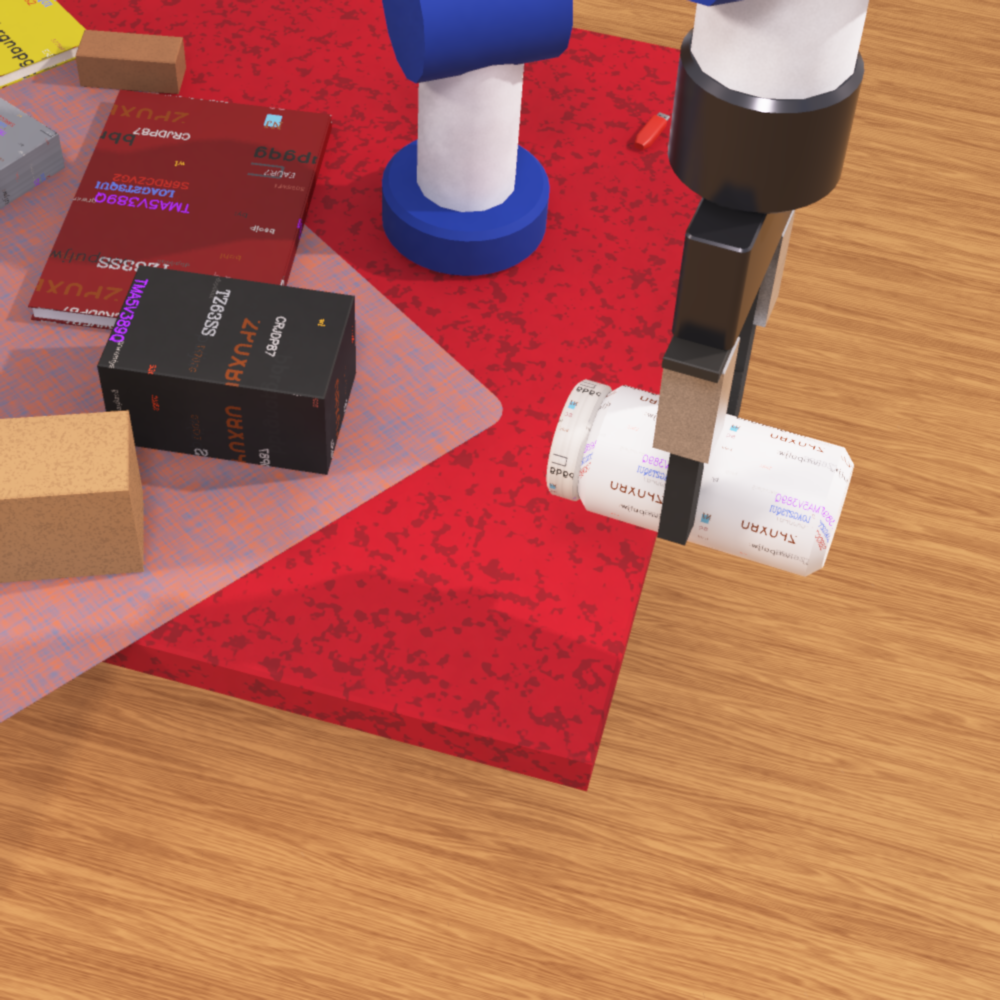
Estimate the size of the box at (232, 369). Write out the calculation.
Real size ≈ 13.2 cm
Opposite edges: (103, 351), (351, 386)
Size in pixels = √((351 − 103)² + (386 − 351)²) = 250 px
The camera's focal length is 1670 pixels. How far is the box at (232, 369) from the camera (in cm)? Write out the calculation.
Depth = focal length × real size ÷ size in pixels = 1670 × 13.2 ÷ 250 = 88.2 cm
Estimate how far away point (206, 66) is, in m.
1.106
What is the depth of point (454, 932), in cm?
140.0
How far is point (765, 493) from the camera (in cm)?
72.6
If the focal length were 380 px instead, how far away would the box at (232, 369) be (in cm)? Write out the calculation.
Depth = focal length × real size ÷ size in pixels = 380 × 13.2 ÷ 250 = 20.1 cm
